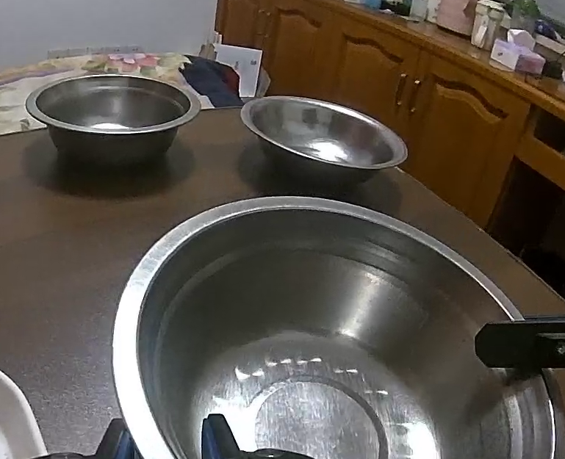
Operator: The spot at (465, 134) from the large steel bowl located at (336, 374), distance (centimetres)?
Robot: 135.0 cm
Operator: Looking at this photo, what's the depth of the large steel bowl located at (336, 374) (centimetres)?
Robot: 23.2 cm
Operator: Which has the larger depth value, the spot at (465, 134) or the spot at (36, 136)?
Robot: The spot at (465, 134)
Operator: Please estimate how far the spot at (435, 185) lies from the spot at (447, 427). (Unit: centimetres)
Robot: 142.6 cm
